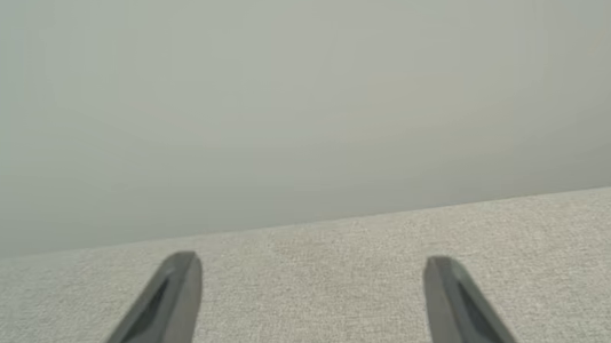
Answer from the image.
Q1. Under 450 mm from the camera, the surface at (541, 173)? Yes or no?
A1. No

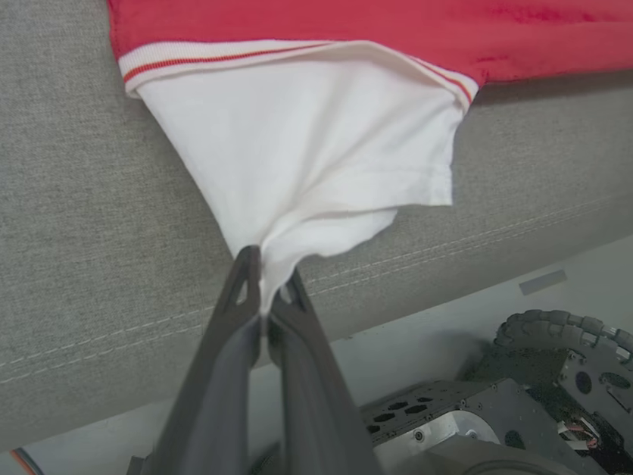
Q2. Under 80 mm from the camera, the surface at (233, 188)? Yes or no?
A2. No

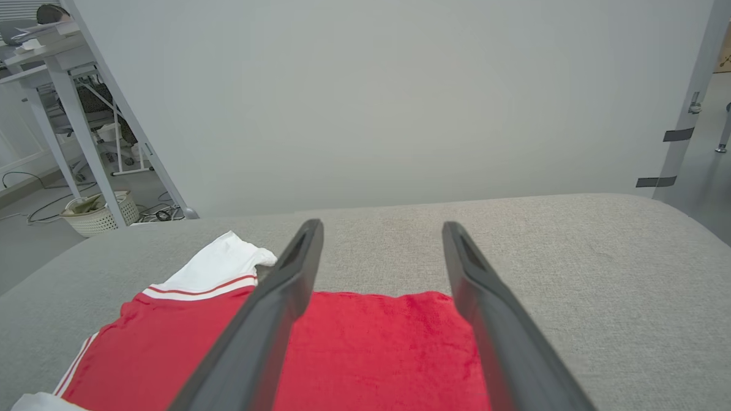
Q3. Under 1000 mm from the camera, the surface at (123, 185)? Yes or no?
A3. No

